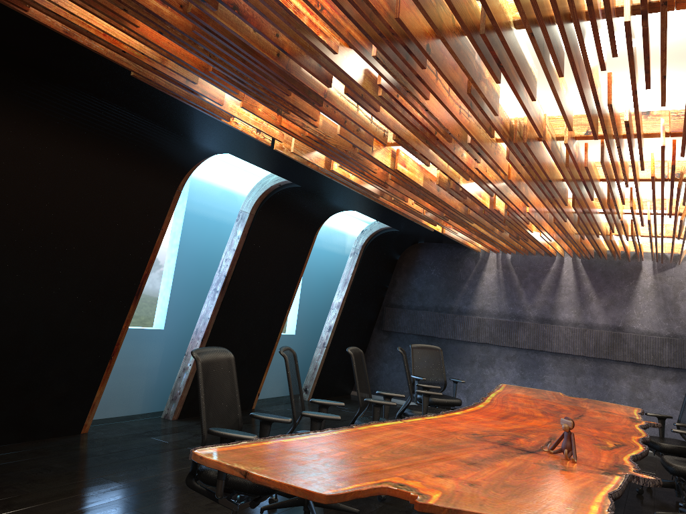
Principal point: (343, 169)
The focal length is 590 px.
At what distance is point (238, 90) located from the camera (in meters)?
4.02

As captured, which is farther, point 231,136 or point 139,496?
point 231,136

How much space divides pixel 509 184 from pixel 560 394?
380 centimetres

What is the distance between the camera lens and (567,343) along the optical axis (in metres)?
9.96

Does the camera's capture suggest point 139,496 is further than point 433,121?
Yes

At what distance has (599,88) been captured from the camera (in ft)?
11.4

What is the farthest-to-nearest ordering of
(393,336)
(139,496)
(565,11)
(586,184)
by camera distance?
(393,336), (586,184), (139,496), (565,11)

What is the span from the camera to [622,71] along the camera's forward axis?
14.7 feet

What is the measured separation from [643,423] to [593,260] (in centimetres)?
464

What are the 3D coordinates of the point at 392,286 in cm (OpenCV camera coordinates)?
(98, 234, 1171)

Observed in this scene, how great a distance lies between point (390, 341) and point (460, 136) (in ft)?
25.6

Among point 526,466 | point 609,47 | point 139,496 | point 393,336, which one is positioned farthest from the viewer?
point 393,336

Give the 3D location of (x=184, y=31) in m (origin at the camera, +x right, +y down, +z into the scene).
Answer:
(-0.85, -0.74, 3.16)

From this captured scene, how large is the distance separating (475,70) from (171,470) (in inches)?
174

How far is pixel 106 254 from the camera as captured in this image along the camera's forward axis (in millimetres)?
5865

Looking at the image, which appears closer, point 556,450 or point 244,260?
point 556,450

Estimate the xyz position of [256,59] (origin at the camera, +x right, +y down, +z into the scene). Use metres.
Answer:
(-0.50, -0.63, 3.38)

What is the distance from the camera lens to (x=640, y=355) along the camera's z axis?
30.9 ft

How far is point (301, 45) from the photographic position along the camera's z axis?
3163mm

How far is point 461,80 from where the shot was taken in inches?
142

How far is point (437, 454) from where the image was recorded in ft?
11.1

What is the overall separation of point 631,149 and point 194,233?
6.01m

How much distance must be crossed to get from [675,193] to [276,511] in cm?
633
